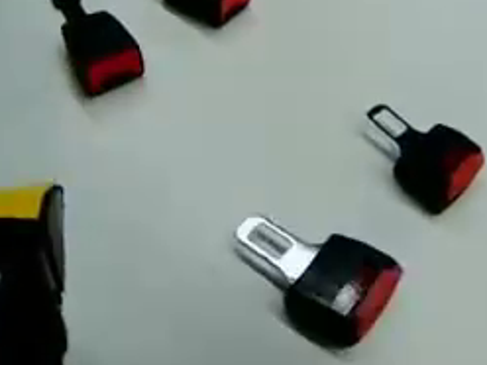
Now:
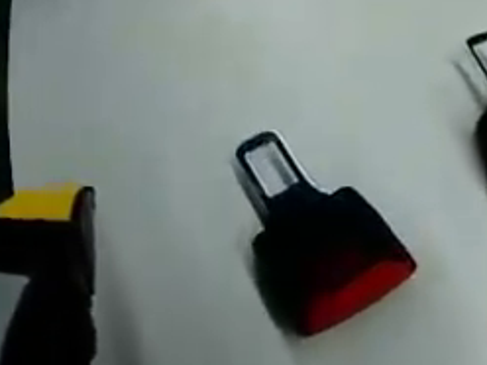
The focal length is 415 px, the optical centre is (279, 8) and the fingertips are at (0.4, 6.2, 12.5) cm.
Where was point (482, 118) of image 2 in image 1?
[395, 167]
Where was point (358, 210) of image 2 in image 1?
[353, 247]
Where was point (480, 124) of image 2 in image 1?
[395, 172]
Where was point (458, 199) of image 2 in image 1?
[401, 228]
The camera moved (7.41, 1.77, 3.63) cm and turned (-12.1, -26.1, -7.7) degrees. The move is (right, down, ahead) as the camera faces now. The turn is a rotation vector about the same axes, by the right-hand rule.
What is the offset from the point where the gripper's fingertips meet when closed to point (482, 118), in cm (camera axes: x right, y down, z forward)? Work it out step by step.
In image 1: (395, 167)
Lens distortion: too large to triangulate
Estimated depth ≈ 16.6 cm
Right of the camera ≈ 9.1 cm
Down from the camera ≈ 5.0 cm
Offset = (right, down, depth) − fingertips = (9.1, 5.0, 16.6) − (0.4, 6.2, 12.5) = (8.7, -1.2, 4.1) cm
Between the fingers? no
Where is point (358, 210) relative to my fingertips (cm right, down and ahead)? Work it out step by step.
In image 1: (353, 247)
Lens distortion: large, but it has little effect on this depth
Without the rotation = (353, 247) rotated by (12.1, 26.1, 7.7) degrees = (528, 193)
Shift in x = 528 − 358 = 170 px
Pixels from centre = 528 − 279 = 249 px
Depth = (focal length × move right − pixels from centre × move ahead) / shift = (415 × 7.41 − 249 × 3.63) / 170 = (3075.15 − 903.87) / 170 = 2171.28 / 170 = 12.8 cm
Right of the camera ≈ 2.7 cm
Down from the camera ≈ 6.9 cm
Offset = (right, down, depth) − fingertips = (2.7, 6.9, 12.8) − (0.4, 6.2, 12.5) = (2.3, 0.7, 0.3) cm
Between the fingers? maybe
